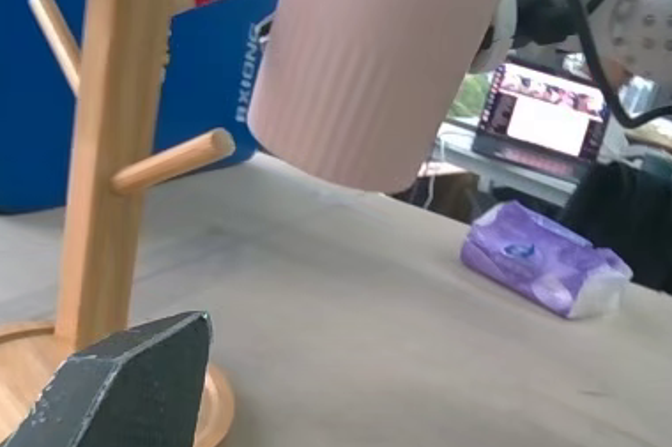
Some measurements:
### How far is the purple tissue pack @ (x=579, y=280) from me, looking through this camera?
54.7 centimetres.

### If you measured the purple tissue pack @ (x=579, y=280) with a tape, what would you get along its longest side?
13.8 centimetres.

